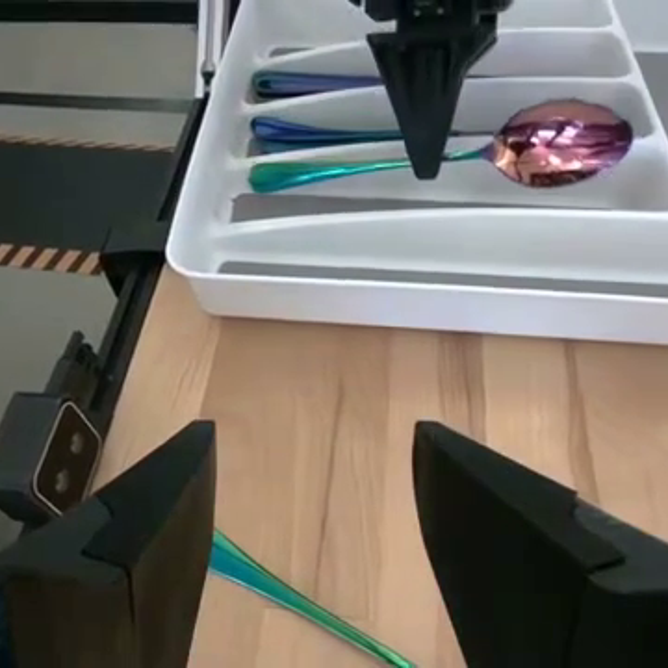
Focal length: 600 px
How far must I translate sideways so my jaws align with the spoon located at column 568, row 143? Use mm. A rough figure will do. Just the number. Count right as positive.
159
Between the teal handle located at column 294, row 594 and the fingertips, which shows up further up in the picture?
the fingertips
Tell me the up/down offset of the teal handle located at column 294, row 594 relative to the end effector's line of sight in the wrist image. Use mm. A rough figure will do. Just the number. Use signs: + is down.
133
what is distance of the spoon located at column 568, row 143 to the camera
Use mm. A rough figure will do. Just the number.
328
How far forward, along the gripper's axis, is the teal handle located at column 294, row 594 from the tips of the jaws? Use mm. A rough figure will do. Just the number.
100
